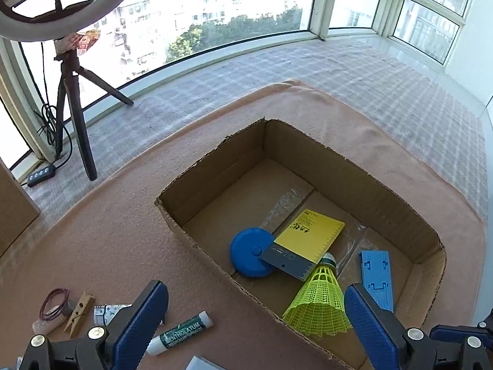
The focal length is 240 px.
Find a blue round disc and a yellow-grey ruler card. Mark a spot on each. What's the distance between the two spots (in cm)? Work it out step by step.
Blue round disc: pixel (249, 252), depth ≈ 22.5 cm
Yellow-grey ruler card: pixel (307, 239), depth ≈ 23.7 cm
Difference across the image ≈ 6.0 cm
Depth difference = 23.7 - 22.5 = 1.2 cm
Distance = sqrt(difference across the image^2 + depth difference^2) = sqrt(6.0^2 + 1.2^2) = 6.1 cm
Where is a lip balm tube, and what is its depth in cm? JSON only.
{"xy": [180, 333], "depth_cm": 18.8}
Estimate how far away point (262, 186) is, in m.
0.29
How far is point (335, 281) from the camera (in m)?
0.20
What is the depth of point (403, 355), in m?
0.06
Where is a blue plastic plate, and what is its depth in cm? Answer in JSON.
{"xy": [378, 273], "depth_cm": 22.6}
